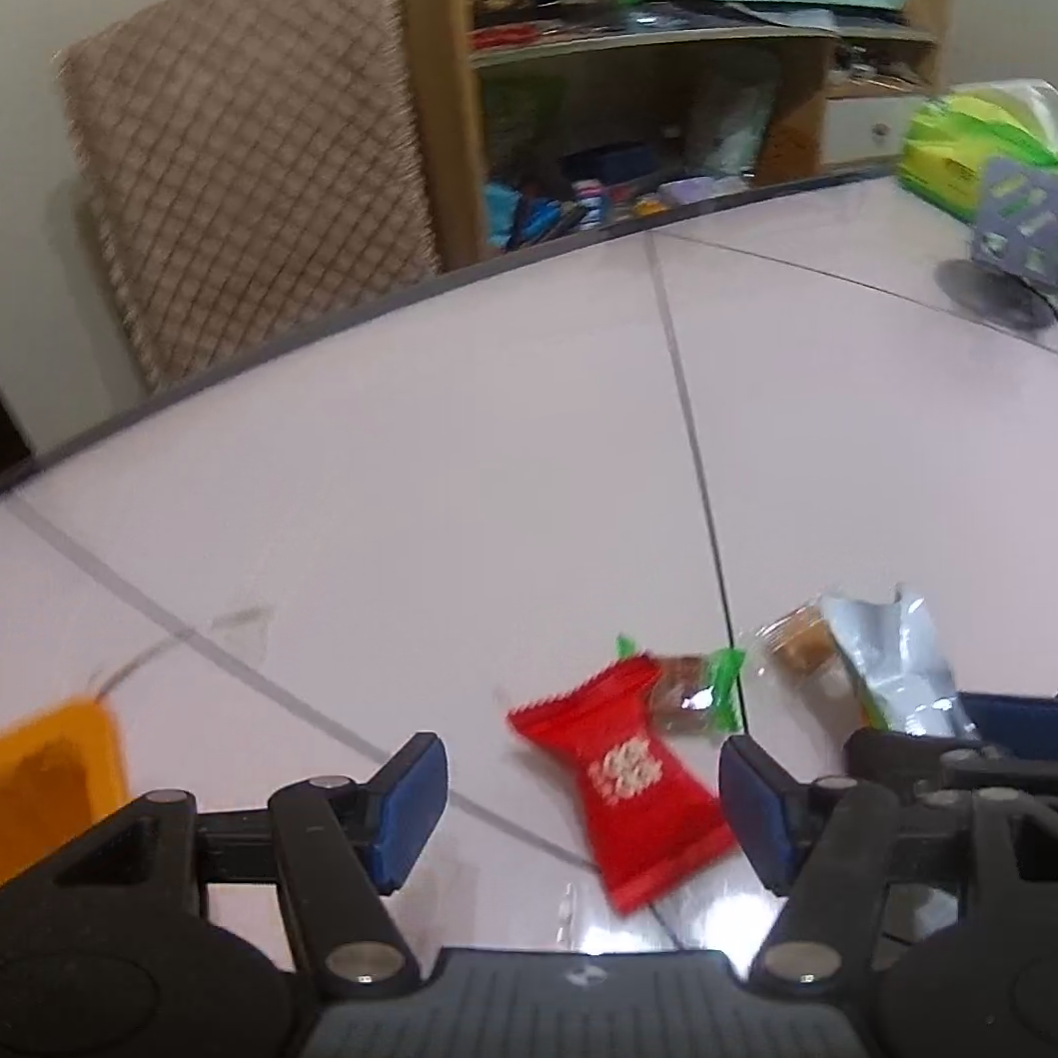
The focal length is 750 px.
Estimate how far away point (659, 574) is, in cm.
28.5
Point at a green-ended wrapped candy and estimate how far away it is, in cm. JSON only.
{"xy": [692, 693], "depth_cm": 23.4}
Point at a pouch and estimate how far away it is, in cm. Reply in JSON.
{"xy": [887, 658], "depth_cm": 21.3}
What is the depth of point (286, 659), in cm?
26.4
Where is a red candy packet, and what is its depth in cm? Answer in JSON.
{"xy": [638, 780], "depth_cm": 20.2}
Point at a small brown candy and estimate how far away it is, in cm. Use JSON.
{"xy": [792, 634], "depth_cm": 24.6}
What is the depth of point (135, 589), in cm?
28.7
